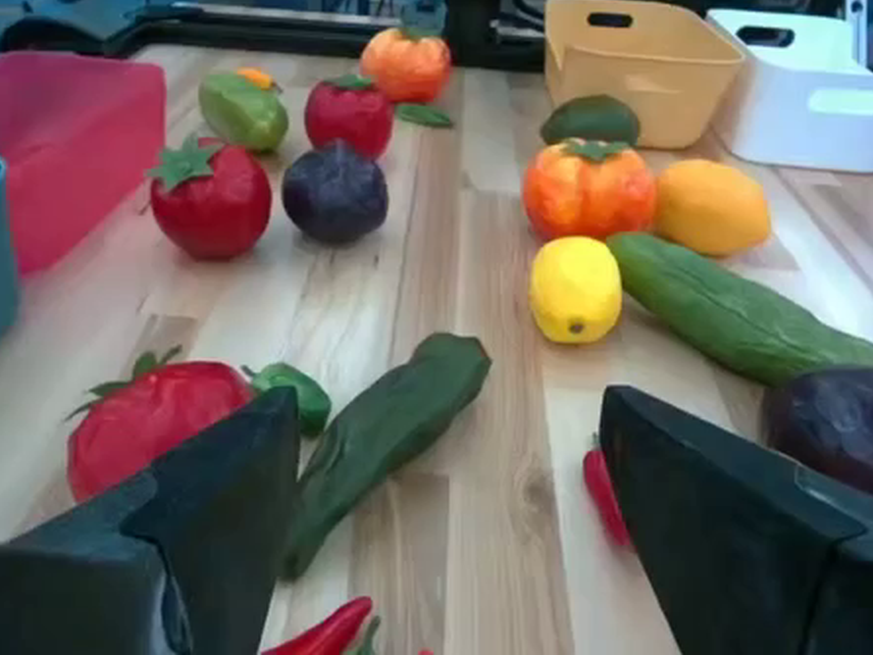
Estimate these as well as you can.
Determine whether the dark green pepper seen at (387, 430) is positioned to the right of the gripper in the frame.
no
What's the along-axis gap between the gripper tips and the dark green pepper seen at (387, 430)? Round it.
That'd be 4 inches.
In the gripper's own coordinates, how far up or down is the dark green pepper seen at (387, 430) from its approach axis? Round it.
Move 3 inches down.
